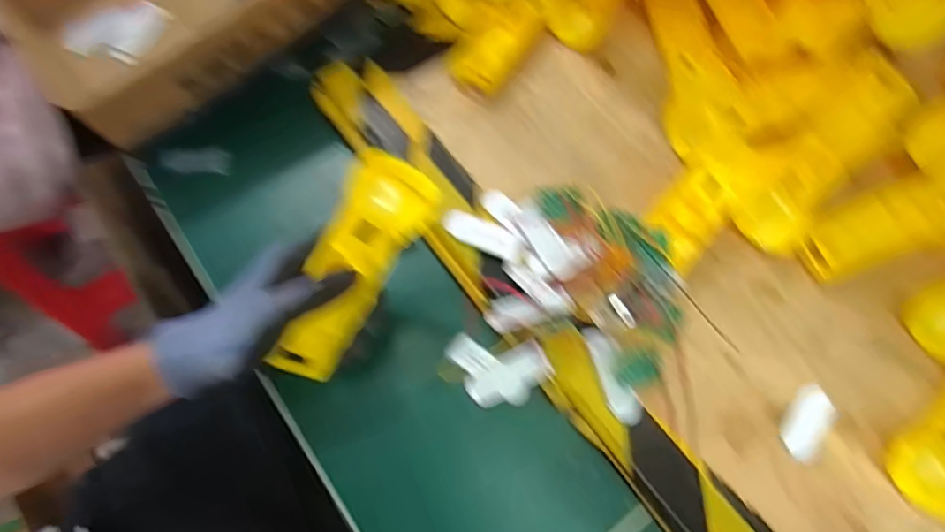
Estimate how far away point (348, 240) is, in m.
0.347
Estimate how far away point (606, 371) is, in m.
0.366
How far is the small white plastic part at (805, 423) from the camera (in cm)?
36.4
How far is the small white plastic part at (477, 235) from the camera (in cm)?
41.1
